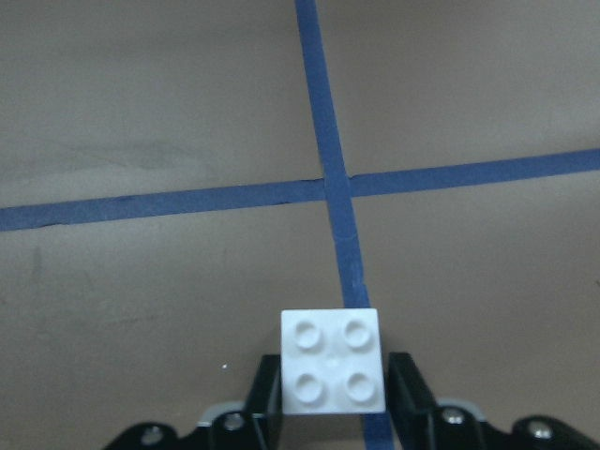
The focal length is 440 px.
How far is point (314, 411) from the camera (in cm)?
13.6
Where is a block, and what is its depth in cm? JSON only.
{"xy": [332, 372], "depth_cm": 13.9}
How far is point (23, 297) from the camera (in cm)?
16.4
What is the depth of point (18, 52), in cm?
20.3
